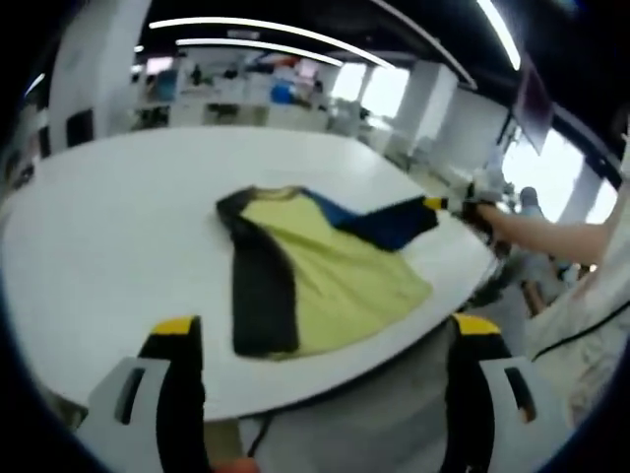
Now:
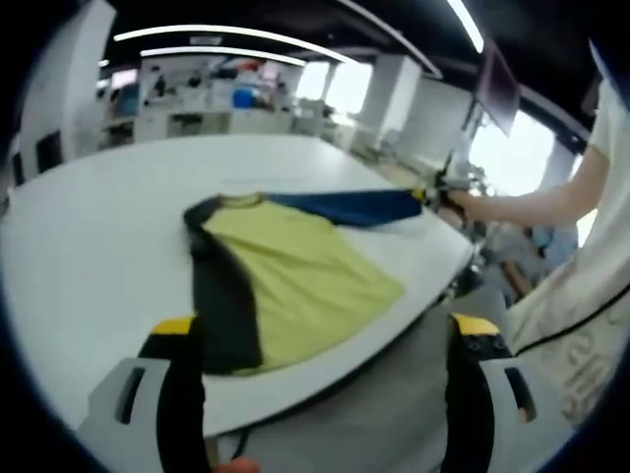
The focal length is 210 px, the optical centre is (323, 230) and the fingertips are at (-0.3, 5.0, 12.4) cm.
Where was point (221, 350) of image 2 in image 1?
[258, 334]
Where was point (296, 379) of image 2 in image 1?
[329, 367]
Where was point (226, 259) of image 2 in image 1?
[270, 247]
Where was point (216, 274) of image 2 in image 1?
[257, 261]
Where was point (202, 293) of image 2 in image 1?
[240, 279]
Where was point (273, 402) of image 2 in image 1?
[303, 387]
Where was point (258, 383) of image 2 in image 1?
[292, 368]
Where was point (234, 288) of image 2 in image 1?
[275, 275]
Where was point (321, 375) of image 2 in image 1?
[352, 365]
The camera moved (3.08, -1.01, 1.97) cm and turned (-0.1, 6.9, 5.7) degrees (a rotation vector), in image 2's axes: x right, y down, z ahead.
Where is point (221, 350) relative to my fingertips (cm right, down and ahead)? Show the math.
Same point in image 1: (258, 334)
Lens distortion: too large to triangulate
Estimated depth: about 21.6 cm
Right of the camera: about -13.3 cm
Down from the camera: about 15.5 cm
From the fingertips = (right, down, depth) - fingertips = (-13.3, 15.5, 21.6) - (-0.3, 5.0, 12.4) = (-13.0, 10.5, 9.2) cm
Between the fingers? no
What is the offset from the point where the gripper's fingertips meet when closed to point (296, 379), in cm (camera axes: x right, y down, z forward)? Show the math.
Same point in image 1: (329, 367)
Lens distortion: too large to triangulate
Estimated depth: about 22.2 cm
Right of the camera: about -3.5 cm
Down from the camera: about 19.5 cm
From the fingertips = (right, down, depth) - fingertips = (-3.5, 19.5, 22.2) - (-0.3, 5.0, 12.4) = (-3.2, 14.5, 9.8) cm
Between the fingers? no
